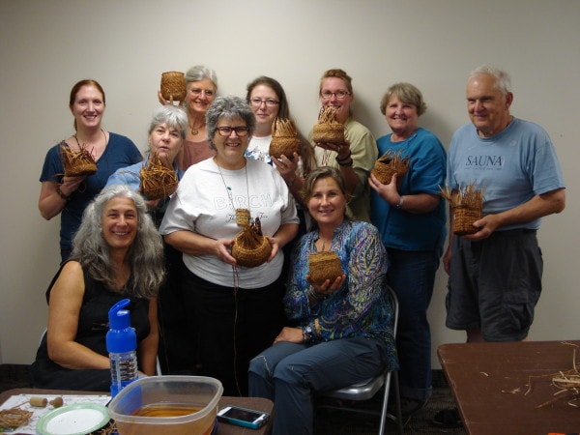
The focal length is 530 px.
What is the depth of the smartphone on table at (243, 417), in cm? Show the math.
Opposite edges: (218, 411), (266, 422)
Physical size ≈ 12.7 cm
Size in the image = sqrt((266 - 218)^2 + (422 - 411)^2) = 49 px
Distance = focal length * physical size / size in the image = 530 * 12.7 / 49 = 137.4 cm
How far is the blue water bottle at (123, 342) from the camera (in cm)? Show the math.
Opposite edges: (118, 302), (125, 386)
Physical size ≈ 21.5 cm
Size in the image = sqrt((125 - 118)^2 + (386 - 302)^2) = 84 px
Distance = focal length * physical size / size in the image = 530 * 21.5 / 84 = 135.7 cm
